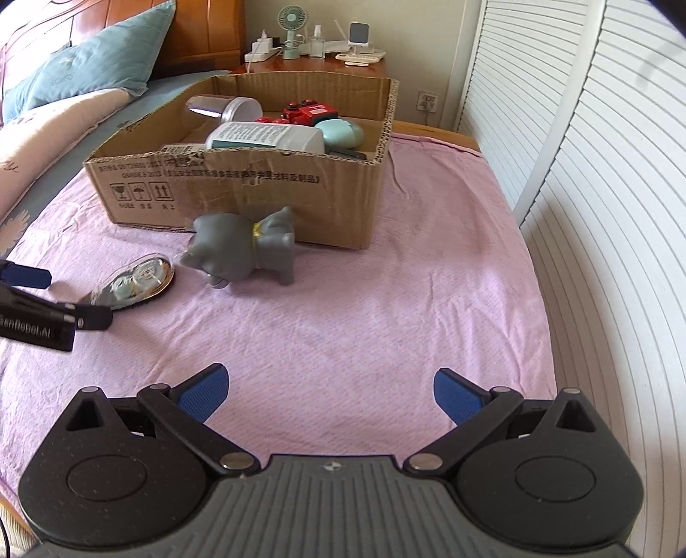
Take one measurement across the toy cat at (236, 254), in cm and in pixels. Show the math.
True span ≈ 4.5 cm
Edges: (234, 214), (238, 281)
Apparent span = sqrt((238 - 234)^2 + (281 - 214)^2) = 67 px
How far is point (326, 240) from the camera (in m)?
0.229
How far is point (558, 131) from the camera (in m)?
0.402
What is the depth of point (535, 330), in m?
0.197
